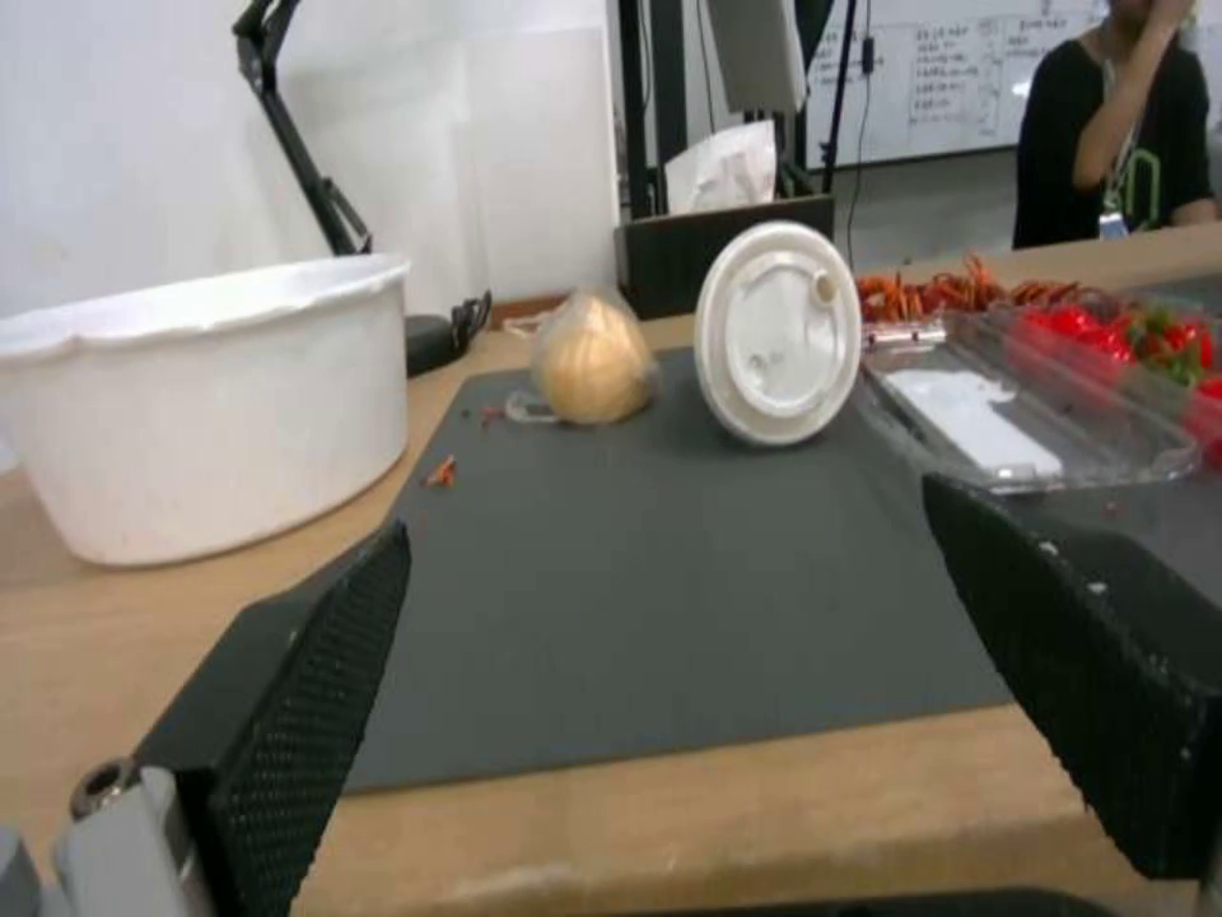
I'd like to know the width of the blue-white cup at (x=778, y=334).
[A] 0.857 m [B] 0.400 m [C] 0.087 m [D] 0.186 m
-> C
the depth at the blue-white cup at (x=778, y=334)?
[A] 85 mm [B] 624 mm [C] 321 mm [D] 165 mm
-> C
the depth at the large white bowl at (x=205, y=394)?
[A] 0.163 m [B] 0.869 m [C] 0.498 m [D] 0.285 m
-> D
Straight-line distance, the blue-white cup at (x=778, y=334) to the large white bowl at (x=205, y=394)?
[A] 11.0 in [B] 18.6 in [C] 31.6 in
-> A
